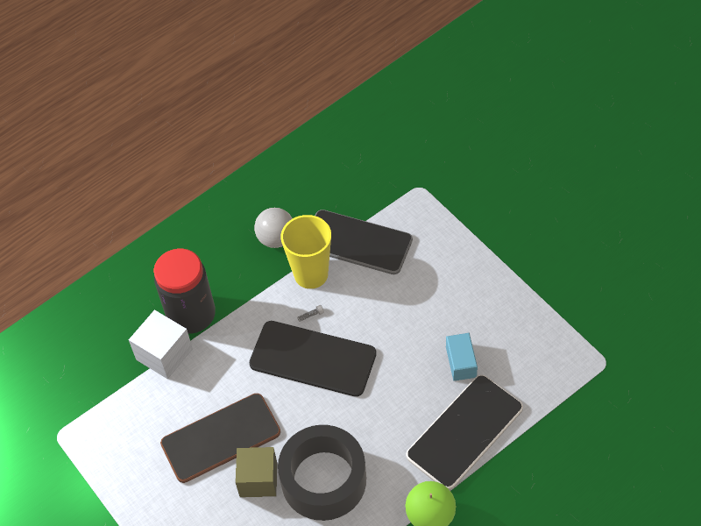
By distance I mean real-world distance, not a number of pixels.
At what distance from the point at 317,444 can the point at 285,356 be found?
146mm

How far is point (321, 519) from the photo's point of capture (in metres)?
1.554

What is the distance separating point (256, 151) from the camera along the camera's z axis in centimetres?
297.8

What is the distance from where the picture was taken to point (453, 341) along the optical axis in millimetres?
1651

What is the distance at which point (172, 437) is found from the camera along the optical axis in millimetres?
1619

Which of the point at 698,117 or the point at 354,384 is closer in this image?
the point at 354,384

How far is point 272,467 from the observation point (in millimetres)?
1548

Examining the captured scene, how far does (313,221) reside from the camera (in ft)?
5.571

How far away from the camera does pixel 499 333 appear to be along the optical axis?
1691mm

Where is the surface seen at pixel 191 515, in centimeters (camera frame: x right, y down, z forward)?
(-19.9, 31.5, 156.8)

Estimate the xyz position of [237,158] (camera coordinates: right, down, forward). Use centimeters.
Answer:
(-26.9, -24.8, 297.0)

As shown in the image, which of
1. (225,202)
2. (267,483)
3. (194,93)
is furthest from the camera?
(194,93)

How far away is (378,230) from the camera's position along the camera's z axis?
5.848ft

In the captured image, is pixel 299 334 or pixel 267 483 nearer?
pixel 267 483

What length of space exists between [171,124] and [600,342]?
5.323 ft

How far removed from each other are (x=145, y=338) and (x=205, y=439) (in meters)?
0.155

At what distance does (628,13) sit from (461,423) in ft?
2.563

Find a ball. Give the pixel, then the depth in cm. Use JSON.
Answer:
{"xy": [271, 226], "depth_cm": 174.2}
